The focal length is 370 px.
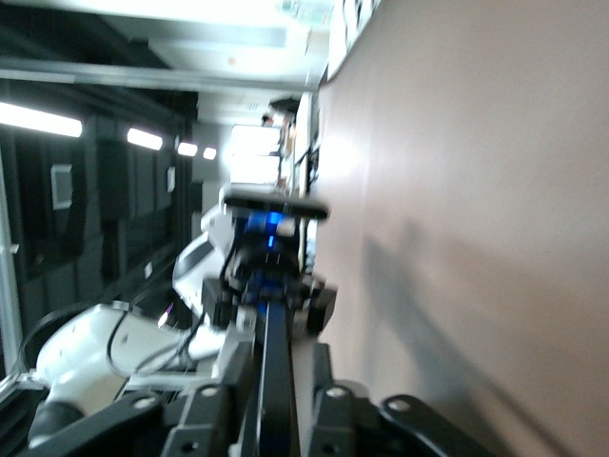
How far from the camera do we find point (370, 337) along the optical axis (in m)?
0.563

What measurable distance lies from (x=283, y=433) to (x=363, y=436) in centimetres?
2.9

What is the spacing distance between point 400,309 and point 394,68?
0.313m

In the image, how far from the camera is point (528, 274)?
0.213 metres

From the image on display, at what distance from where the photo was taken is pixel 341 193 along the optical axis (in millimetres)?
876

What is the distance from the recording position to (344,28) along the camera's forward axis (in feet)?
2.993

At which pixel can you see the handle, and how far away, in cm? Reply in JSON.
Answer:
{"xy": [272, 353], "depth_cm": 16.7}

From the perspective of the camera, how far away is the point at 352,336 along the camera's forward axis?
68.8 cm

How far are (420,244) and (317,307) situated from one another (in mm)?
159

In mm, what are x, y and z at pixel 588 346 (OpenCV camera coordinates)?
(132, 54, 171)

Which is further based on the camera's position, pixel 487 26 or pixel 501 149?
pixel 487 26

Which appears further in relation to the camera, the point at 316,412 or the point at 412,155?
the point at 412,155

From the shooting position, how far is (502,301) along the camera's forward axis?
23.7cm

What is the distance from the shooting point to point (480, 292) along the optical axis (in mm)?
264

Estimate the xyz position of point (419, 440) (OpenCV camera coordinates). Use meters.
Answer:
(0.029, 0.055, 0.095)

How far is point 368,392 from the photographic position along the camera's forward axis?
55.6 centimetres

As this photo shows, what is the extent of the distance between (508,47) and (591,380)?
0.202 m

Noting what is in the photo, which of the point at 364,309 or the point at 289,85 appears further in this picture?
the point at 289,85
